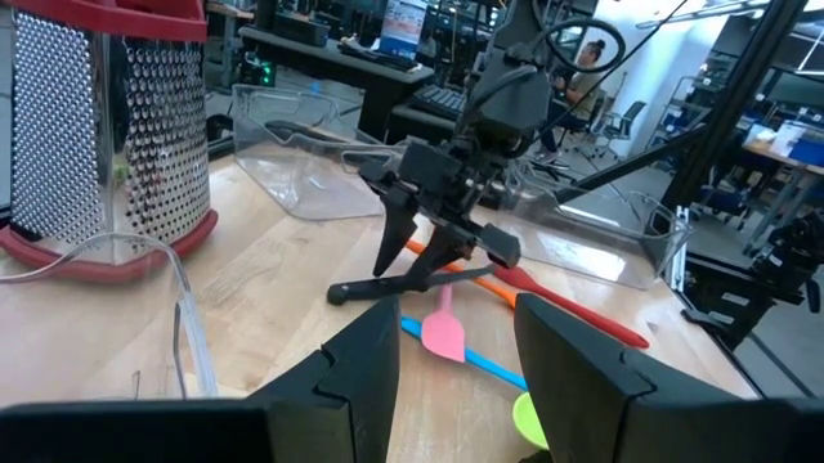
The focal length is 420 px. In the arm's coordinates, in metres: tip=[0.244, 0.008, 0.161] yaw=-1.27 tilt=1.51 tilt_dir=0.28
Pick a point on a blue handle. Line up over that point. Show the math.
Blue handle: at (410, 326)
Spot straight below the gripper: below the image
Gap right in the image ~ 0.030 m
Gap up in the image ~ 0.214 m
Image right, in the arm's axes = (cos(yaw), sin(yaw)) = (cos(-1.27), sin(-1.27)) = (0.296, -0.955)
Image up, in the arm's axes = (-sin(yaw), cos(yaw)) = (0.955, 0.296)
Move = gap right * image right + gap up * image up = 0.030 * (0.296, -0.955) + 0.214 * (0.955, 0.296) = (0.213, 0.035) m
Goal = tip + move = (0.244, 0.008) + (0.213, 0.035) = (0.457, 0.043) m
Distance to move = sqrt(0.213**2 + 0.035**2) = 0.216 m
Lined up before the move (within 0.02 m)? 0.216 >= 0.02, so no
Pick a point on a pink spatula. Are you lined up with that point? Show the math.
Pink spatula: at (442, 333)
Spot straight below the gripper: below the image
Gap right in the image ~ 0.055 m
Gap up in the image ~ 0.201 m
Image right, in the arm's axes = (cos(yaw), sin(yaw)) = (cos(-1.27), sin(-1.27)) = (0.296, -0.955)
Image up, in the arm's axes = (-sin(yaw), cos(yaw)) = (0.955, 0.296)
Move = gap right * image right + gap up * image up = 0.055 * (0.296, -0.955) + 0.201 * (0.955, 0.296) = (0.208, 0.007) m
Goal = tip + move = (0.244, 0.008) + (0.208, 0.007) = (0.452, 0.015) m
Distance to move = sqrt(0.208**2 + 0.007**2) = 0.208 m
Lined up (within 0.02 m)? 0.208 >= 0.02, so no
